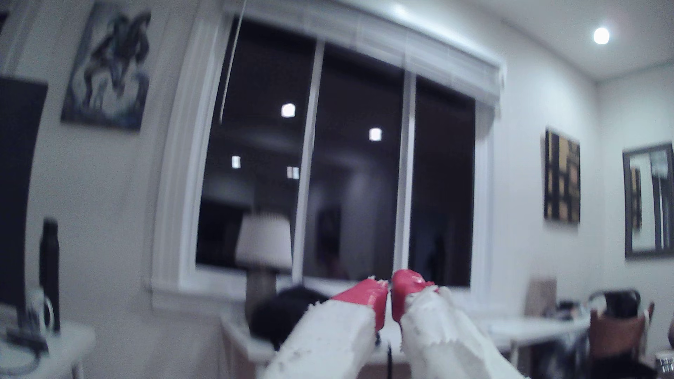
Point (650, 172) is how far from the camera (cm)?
267.0 centimeters
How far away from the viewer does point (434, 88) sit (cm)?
236.7 centimeters
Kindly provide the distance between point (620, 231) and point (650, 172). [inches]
22.3 inches
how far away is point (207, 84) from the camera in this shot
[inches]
69.2 inches
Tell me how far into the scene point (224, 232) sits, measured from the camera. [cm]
179.9 centimeters
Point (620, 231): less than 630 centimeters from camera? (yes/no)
yes
